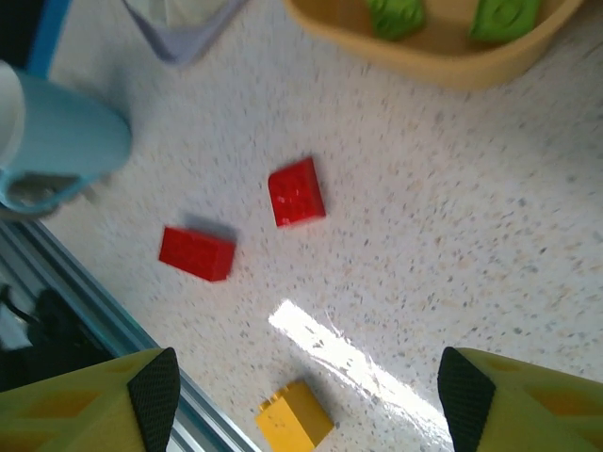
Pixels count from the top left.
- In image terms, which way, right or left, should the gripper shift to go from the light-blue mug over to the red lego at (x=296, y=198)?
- Right
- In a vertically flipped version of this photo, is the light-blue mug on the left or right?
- Left
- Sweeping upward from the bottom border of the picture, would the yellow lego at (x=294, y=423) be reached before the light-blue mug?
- Yes
